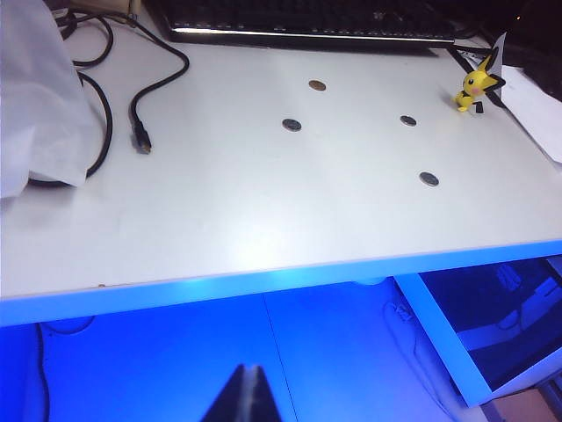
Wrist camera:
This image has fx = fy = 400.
**What is the Euclidean distance between the keyboard @ (307,21) and the doll @ (476,86)?
1: 785 millimeters
2: 416 millimeters
3: 221 millimeters
4: 117 millimeters**
3

**How much more depth does the spot at pixel (481,27) have than the spot at pixel (247,63)?
1: 342 millimeters
2: 699 millimeters
3: 82 millimeters
4: 168 millimeters**
1

**The doll @ (476,86): less than 220 millimeters from camera?
1: No
2: Yes**
1

**Using depth, how far is the coin @ (316,85) from the spot at pixel (382,306)?
1: 1560 millimeters
2: 965 millimeters
3: 597 millimeters
4: 2522 millimeters**
2

**Let me know the depth of the keyboard @ (307,21).
1: 2067 millimeters
2: 244 millimeters
3: 1015 millimeters
4: 498 millimeters**
4

**From where the camera stands, is the spot at pixel (34,344) or the coin @ (316,85) closer?
1: the coin @ (316,85)
2: the spot at pixel (34,344)**
1

**between the spot at pixel (365,252) and the spot at pixel (382,306) which is further from camera
1: the spot at pixel (365,252)
2: the spot at pixel (382,306)**
2

